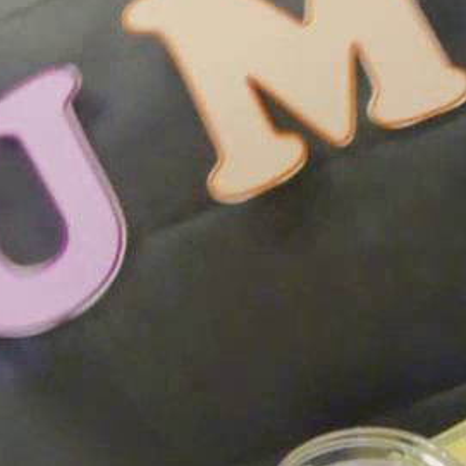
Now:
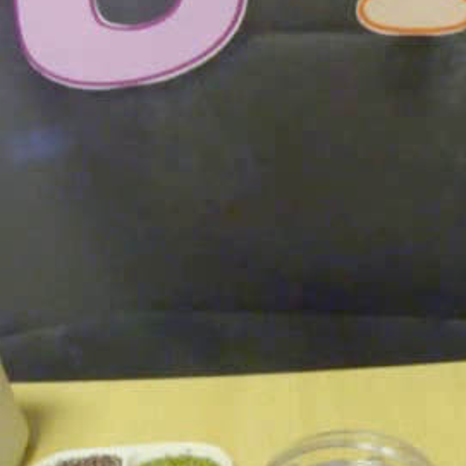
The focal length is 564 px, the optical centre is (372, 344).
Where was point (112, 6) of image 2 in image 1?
[14, 250]
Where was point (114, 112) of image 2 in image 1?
[63, 344]
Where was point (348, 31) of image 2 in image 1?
[213, 208]
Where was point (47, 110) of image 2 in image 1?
[7, 358]
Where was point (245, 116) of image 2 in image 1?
[166, 308]
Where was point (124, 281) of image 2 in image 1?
out of view
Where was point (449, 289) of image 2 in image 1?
[403, 380]
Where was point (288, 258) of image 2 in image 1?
[260, 407]
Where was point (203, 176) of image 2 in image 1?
[159, 367]
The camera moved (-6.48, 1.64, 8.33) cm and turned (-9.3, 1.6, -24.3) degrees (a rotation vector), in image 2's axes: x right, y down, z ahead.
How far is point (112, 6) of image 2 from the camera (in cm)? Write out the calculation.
In image 1: (14, 250)
Lens distortion: too large to triangulate
Depth by eye ≈ 40.4 cm
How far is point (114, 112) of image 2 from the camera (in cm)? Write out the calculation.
In image 1: (63, 344)
Lens distortion: too large to triangulate
Depth by eye ≈ 46.2 cm
